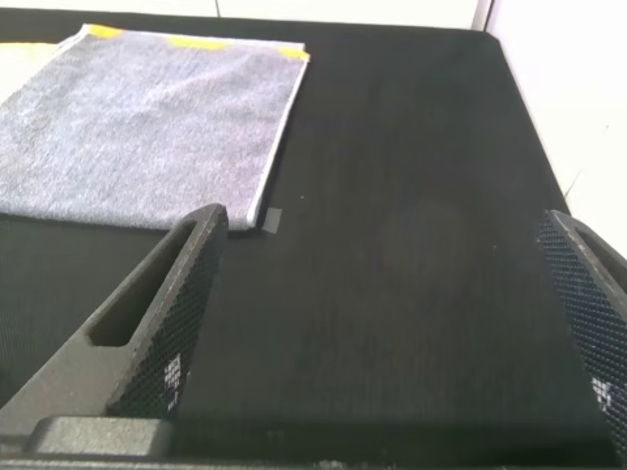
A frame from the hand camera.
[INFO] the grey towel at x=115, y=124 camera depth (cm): 48.9
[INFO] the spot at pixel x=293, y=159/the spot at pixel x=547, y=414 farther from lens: spot at pixel x=293, y=159
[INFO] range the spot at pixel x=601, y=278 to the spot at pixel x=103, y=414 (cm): 10.3
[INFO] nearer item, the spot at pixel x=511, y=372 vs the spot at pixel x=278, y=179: spot at pixel x=511, y=372
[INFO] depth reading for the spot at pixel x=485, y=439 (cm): 27.0
